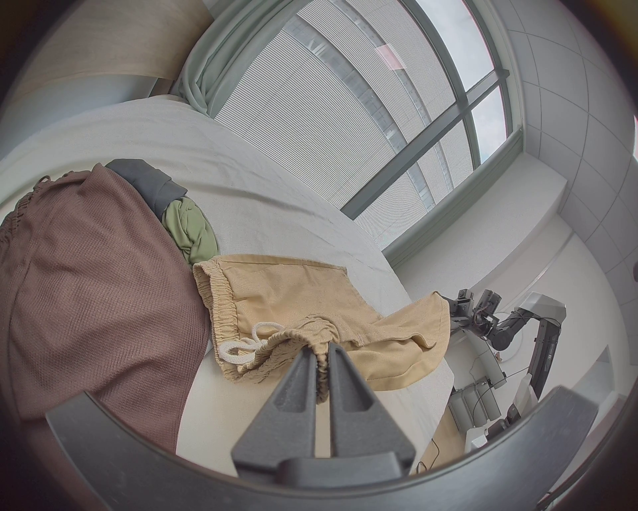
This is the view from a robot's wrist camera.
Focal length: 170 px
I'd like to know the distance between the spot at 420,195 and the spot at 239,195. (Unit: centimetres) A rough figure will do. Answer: Around 185 cm
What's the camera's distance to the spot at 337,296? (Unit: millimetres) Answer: Around 457 mm
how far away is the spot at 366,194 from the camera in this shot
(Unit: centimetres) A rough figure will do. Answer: Around 149 cm
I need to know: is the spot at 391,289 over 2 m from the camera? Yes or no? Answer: No
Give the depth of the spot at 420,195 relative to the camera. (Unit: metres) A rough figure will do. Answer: Around 1.64 m
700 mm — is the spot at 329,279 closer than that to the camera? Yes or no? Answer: Yes
